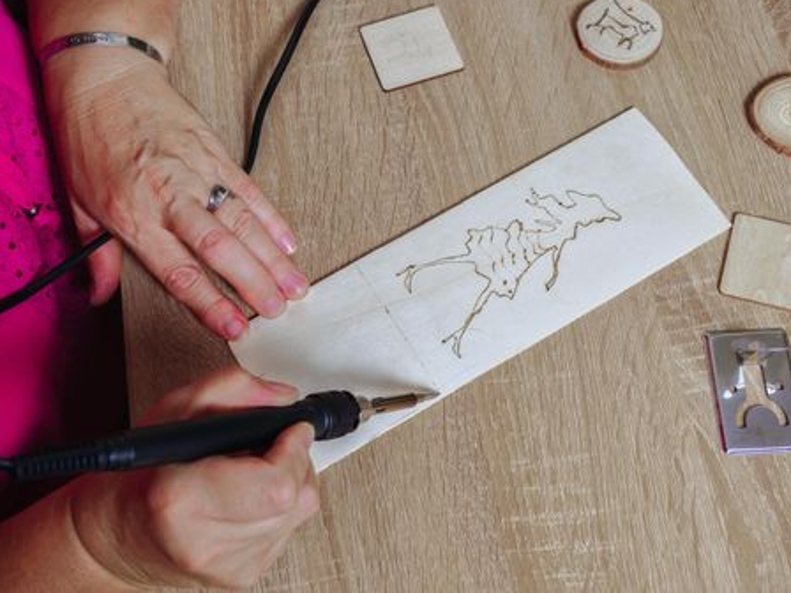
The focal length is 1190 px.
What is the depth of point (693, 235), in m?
0.656
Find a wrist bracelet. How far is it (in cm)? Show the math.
Pixel: (97, 41)
Edge pixels: (39, 52), (158, 50)
Apparent size = sqrt((158 - 39)^2 + (52 - 50)^2) = 119 px
Actual size ≈ 6.8 cm
Depth = focal length * actual size / apparent size = 1190 * 6.8 / 119 = 68.0 cm
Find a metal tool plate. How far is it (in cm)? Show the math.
Pixel: (735, 396)
Edge pixels: (735, 332), (774, 450)
Apparent size = sqrt((774 - 735)^2 + (450 - 332)^2) = 124 px
Actual size ≈ 6.5 cm
Depth = focal length * actual size / apparent size = 1190 * 6.5 / 124 = 62.4 cm
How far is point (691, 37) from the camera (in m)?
0.708
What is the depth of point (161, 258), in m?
0.641
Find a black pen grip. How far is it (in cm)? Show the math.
Pixel: (200, 438)
Edge pixels: (13, 473), (359, 406)
Apparent size = sqrt((359 - 13)^2 + (473 - 406)^2) = 352 px
Actual size ≈ 15.6 cm
Depth = focal length * actual size / apparent size = 1190 * 15.6 / 352 = 52.7 cm
